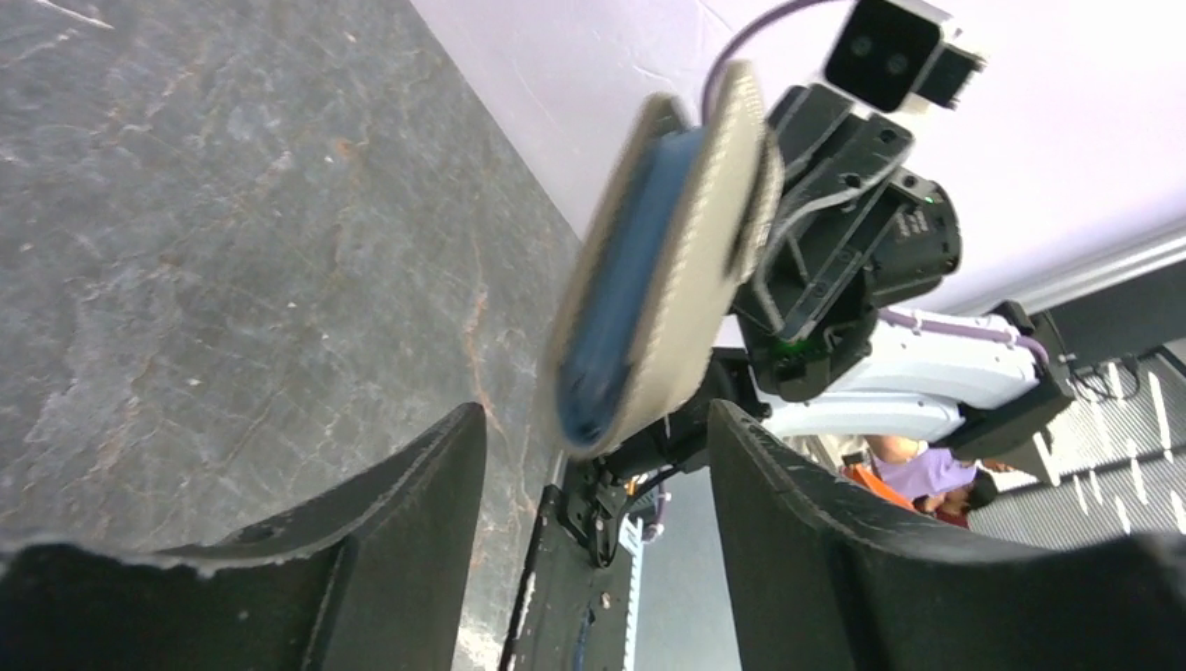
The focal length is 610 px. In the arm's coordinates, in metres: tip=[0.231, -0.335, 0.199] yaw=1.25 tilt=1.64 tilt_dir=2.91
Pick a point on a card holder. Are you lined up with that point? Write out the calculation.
Card holder: at (690, 199)
Going straight down, the gripper lands at: (595, 412)
Error right in the picture: about -0.038 m (measured in the arm's xy plane; from this camera angle, the point appears right of the landing spot)
Error up in the picture: about 0.000 m
Picture right, in the arm's axes = (cos(yaw), sin(yaw)) = (cos(1.25), sin(1.25)) = (0.315, 0.949)
Picture up, in the arm's axes = (-sin(yaw), cos(yaw)) = (-0.949, 0.315)
Move = error right * picture right + error up * picture up = -0.038 * (0.315, 0.949) + 0.000 * (-0.949, 0.315) = (-0.012, -0.036) m
New position = tip + move = (0.231, -0.335) + (-0.012, -0.036) = (0.219, -0.371) m
Length of the move = sqrt((-0.012)^2 + (-0.036)^2) = 0.038 m
Lined up (within 0.02 m)? 0.038 >= 0.02, so no
